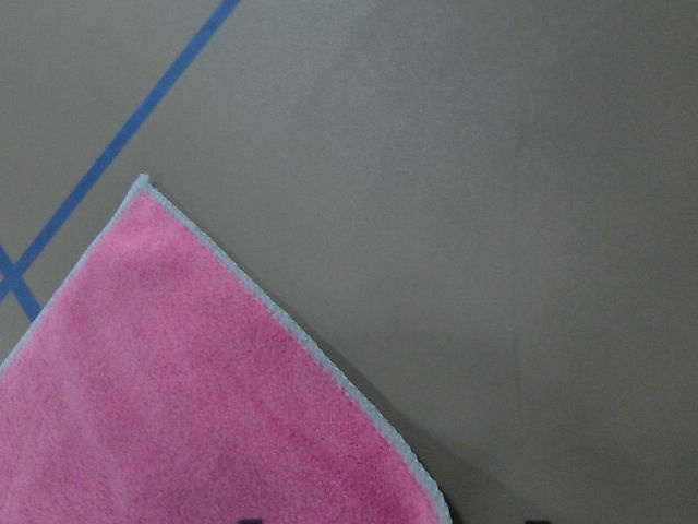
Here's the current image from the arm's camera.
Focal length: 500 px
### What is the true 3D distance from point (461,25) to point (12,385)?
30.0 cm

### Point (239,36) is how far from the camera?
26.7 cm

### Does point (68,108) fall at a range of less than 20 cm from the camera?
no

